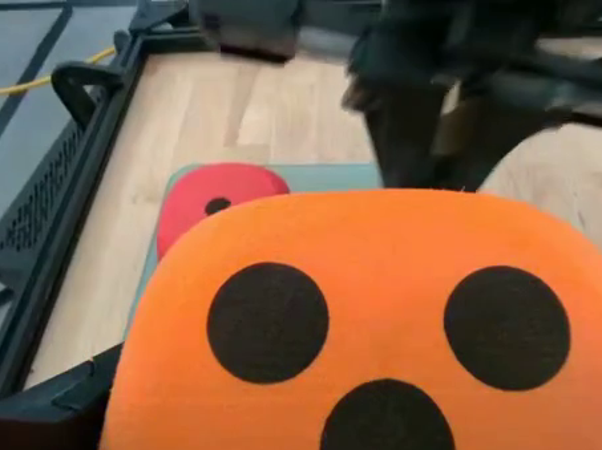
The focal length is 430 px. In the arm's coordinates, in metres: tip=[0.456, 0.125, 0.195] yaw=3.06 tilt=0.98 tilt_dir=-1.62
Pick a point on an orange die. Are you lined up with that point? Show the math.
Orange die: at (387, 331)
Spot straight below the gripper: (370, 318)
Gap right in the image ~ 0.000 m
Gap up in the image ~ -0.023 m
Image right, in the arm's axes = (cos(yaw), sin(yaw)) = (cos(3.06), sin(3.06)) = (-0.997, 0.082)
Image up, in the arm's axes = (-sin(yaw), cos(yaw)) = (-0.082, -0.997)
Move = gap right * image right + gap up * image up = 0.000 * (-0.997, 0.082) + (-0.023) * (-0.082, -0.997) = (0.002, 0.023) m
Goal = tip + move = (0.456, 0.125) + (0.002, 0.023) = (0.458, 0.148) m
Distance to move = sqrt(0.002**2 + 0.023**2) = 0.023 m
Lined up (within 0.02 m)? 0.023 >= 0.02, so no
